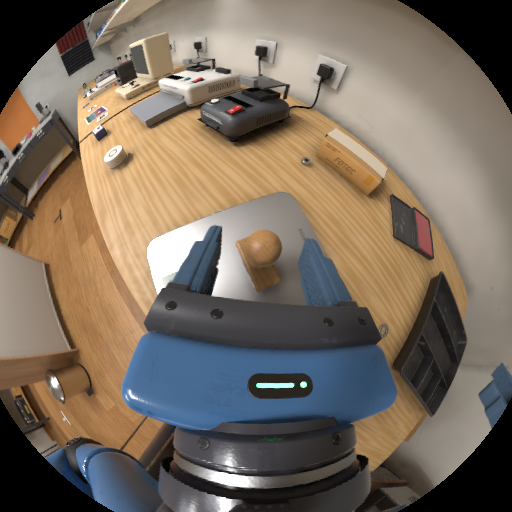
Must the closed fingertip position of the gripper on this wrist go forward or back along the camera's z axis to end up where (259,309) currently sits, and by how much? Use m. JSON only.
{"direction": "back", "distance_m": 0.089}

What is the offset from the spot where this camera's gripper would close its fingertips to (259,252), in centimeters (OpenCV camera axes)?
(-0.3, 0.6, -1.7)

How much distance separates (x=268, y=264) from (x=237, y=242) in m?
0.07

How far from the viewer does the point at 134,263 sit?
211 millimetres

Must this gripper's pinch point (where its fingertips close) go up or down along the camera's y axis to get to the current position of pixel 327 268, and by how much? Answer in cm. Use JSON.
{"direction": "down", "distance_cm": 1.7}

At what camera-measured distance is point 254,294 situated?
20.0 centimetres

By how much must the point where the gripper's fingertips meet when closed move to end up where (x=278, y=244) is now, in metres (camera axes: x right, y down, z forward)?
(0.013, 0.000, -0.012)

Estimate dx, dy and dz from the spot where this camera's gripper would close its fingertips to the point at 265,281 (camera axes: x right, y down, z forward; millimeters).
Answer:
(5, 36, 34)

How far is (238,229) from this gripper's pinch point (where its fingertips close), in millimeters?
76

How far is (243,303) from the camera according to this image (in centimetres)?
6.6

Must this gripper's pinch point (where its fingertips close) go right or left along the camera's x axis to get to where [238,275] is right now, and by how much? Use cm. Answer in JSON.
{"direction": "left", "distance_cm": 2.6}

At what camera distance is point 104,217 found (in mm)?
224

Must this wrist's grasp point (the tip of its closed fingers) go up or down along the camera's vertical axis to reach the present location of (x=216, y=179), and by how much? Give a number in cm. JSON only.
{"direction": "up", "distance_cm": 11.3}

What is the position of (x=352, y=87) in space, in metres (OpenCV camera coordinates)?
(0.239, -0.417, 0.245)

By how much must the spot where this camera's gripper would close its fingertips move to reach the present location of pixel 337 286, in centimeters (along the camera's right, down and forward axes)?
(4.3, 2.7, -5.7)

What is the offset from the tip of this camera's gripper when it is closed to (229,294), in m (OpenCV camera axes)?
(-0.036, 0.053, 0.044)

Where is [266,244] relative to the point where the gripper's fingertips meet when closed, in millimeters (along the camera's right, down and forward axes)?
(3, 0, -18)

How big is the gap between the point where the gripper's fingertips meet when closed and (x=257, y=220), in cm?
8.1

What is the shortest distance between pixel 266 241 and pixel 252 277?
6.4cm
